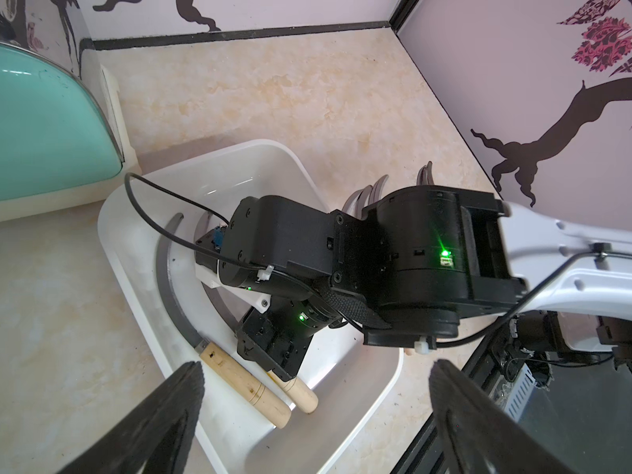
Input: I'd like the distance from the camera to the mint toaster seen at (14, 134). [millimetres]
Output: Its depth is about 206 millimetres.
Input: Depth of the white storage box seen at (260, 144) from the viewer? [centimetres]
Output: 36.1 centimetres from the camera.
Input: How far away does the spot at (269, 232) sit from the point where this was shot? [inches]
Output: Close to 6.0 inches.
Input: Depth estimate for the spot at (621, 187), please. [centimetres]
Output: Roughly 57.6 centimetres from the viewpoint.
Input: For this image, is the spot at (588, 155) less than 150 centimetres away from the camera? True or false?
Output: True
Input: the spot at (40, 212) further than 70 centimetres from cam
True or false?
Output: False
